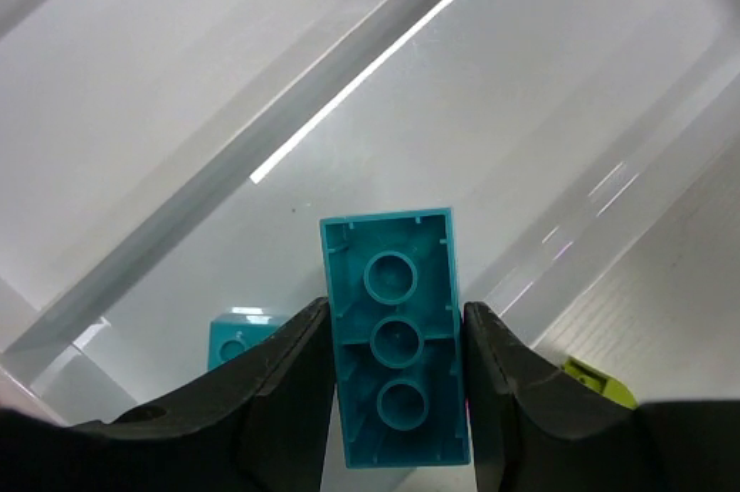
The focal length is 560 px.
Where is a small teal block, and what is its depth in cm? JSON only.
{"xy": [389, 262], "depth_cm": 13.8}
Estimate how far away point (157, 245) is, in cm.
17.6
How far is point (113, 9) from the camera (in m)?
0.174
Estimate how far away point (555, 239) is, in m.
0.203
